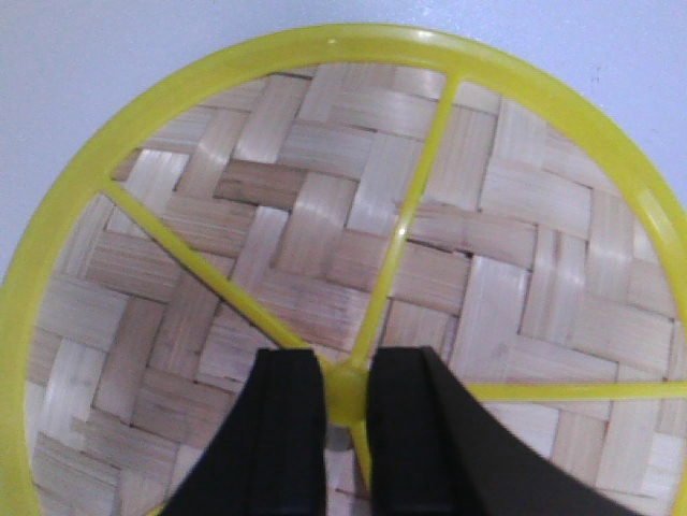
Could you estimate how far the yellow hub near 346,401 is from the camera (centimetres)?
12.3 cm.
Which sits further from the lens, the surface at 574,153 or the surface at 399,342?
The surface at 574,153.
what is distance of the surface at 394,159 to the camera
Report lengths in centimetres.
15.5 cm.
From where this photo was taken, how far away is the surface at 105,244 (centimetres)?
15.4 cm.
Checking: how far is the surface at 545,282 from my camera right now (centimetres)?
14.7 cm.
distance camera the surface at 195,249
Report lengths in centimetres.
14.9 cm.
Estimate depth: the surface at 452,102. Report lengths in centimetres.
16.4 cm.
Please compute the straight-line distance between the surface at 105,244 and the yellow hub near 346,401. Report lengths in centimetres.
8.4 cm.
